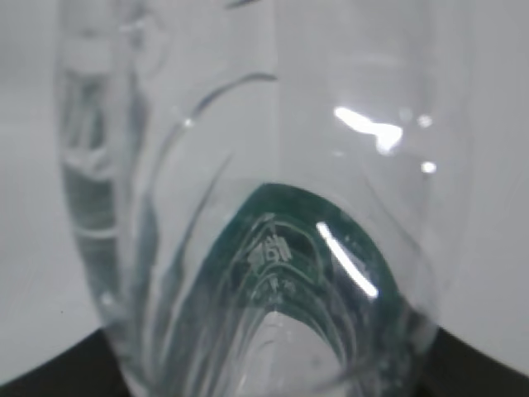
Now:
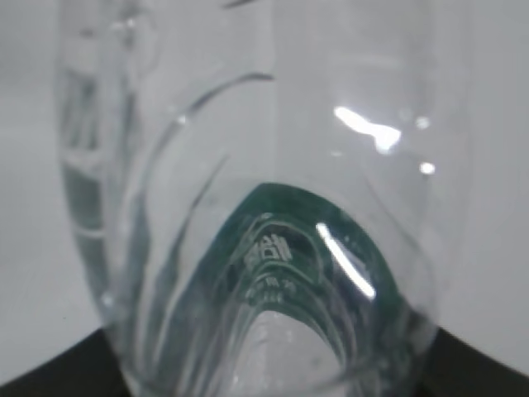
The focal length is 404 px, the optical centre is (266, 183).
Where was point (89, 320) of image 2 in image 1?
[87, 319]
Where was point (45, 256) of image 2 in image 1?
[42, 256]
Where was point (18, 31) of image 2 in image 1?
[11, 29]
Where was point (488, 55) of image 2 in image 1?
[481, 50]
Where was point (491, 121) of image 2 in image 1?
[484, 115]
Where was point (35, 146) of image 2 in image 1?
[29, 146]
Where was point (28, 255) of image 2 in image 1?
[24, 255]
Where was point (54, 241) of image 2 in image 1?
[51, 240]
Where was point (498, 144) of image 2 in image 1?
[492, 138]
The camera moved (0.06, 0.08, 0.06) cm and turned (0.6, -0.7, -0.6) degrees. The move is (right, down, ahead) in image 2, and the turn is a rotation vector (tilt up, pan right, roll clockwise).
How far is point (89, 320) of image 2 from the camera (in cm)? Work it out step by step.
Match in image 1: (87, 319)
Lens distortion: small
With the camera's turn undone = (87, 319) rotated by (-0.6, 0.7, 0.6) degrees = (91, 321)
Parallax in x = 91 - 89 = 2 px, too small to triangulate
Estimated depth ≈ 27.3 cm
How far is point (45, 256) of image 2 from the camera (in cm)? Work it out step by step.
Match in image 1: (42, 256)
Lens distortion: small
With the camera's turn undone = (42, 256) rotated by (-0.6, 0.7, 0.6) degrees = (47, 258)
Parallax in x = 47 - 45 = 2 px, too small to triangulate
Estimated depth ≈ 22.5 cm
